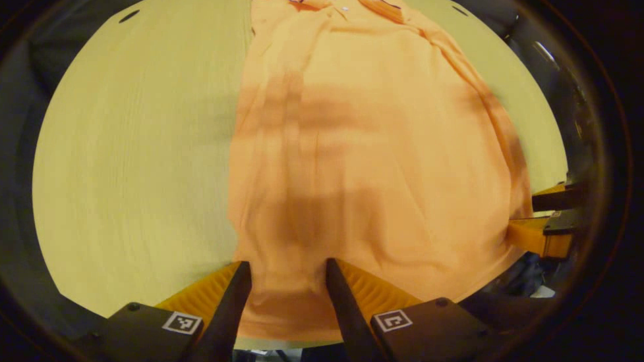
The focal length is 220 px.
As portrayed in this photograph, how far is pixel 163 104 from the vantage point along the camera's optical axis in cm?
14.0

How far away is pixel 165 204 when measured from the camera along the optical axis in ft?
0.424

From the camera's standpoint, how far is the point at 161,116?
13.8 centimetres

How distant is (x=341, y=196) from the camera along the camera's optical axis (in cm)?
14.5

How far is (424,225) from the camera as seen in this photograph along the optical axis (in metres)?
0.150

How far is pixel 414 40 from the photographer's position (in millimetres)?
187

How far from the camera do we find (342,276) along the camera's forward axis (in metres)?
0.118

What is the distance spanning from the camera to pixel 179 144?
13.8cm

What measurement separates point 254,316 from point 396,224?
5.25 inches

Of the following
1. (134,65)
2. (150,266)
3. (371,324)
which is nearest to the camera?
(371,324)

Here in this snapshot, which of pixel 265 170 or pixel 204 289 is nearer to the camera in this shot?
pixel 204 289

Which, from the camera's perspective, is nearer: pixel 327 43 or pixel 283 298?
pixel 283 298

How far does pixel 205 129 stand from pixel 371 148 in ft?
0.425

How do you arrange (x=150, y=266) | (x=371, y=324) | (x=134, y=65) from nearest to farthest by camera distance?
1. (x=371, y=324)
2. (x=150, y=266)
3. (x=134, y=65)

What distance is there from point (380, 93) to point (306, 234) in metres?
0.143

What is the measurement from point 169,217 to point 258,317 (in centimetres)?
11.3

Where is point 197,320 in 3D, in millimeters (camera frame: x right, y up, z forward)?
(-48, -67, 57)

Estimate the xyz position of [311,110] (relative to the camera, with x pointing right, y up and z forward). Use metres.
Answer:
(-0.007, 0.060, 0.152)

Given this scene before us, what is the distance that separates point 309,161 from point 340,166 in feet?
0.073

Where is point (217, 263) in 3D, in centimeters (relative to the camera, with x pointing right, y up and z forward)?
(-7.4, -7.0, 13.0)

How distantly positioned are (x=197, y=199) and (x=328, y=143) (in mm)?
108

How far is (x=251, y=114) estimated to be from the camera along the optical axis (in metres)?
0.147

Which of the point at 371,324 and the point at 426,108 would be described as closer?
the point at 371,324
